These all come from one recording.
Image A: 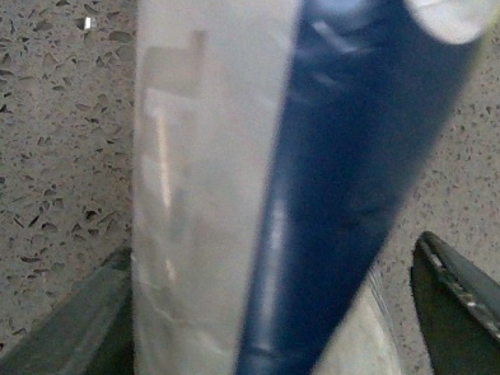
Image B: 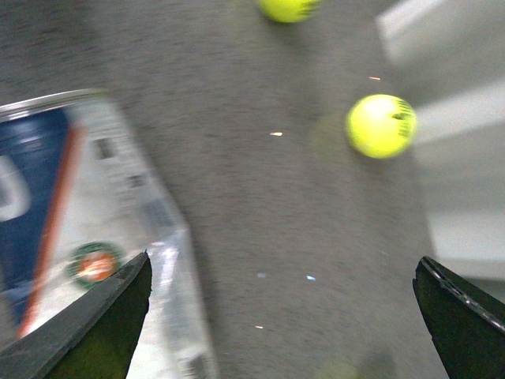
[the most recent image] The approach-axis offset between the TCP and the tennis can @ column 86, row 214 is 9.6 centimeters.
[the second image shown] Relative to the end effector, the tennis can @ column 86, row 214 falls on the left.
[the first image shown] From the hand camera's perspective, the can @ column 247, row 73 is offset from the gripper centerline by 4.2 centimeters up.
